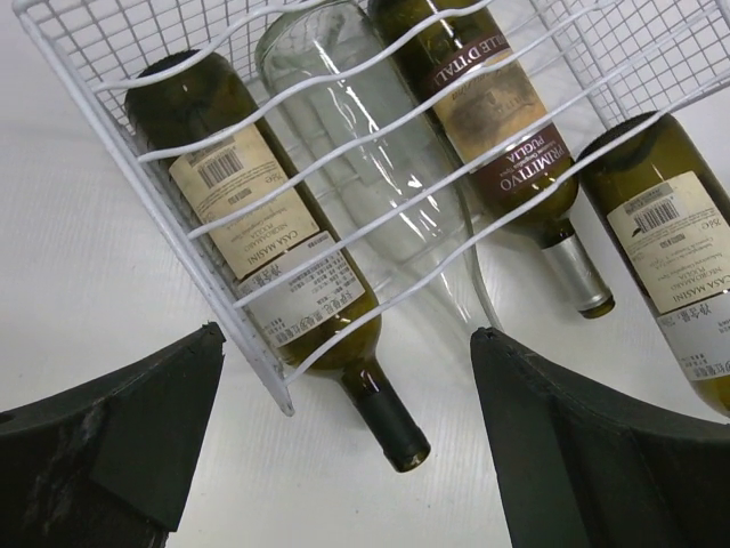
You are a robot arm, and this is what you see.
Input: Reading the camera's view from left to right, is the gripper reached before the wine bottle seen at x=659, y=202?
(a) yes (b) no
Output: (a) yes
Input: If grasping right here misses the wine bottle seen at x=659, y=202, should the retry be further to the right or left in the camera view?
(a) left (b) right
Output: (b) right
